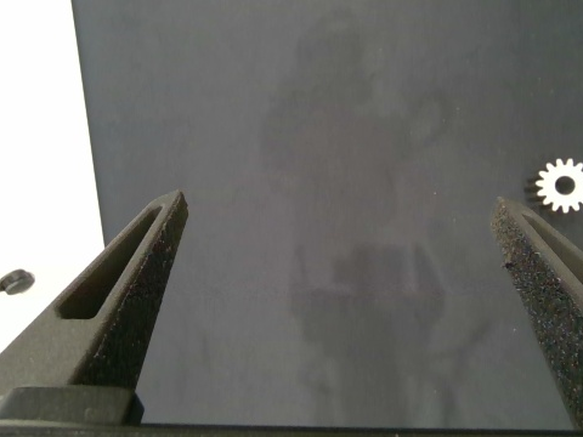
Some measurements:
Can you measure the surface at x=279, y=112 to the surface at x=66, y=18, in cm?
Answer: 25.3
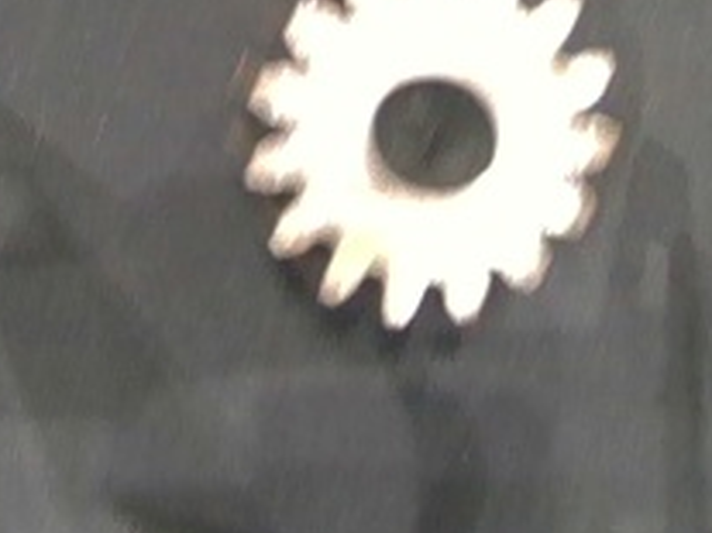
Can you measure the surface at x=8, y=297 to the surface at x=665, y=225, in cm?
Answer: 9.2
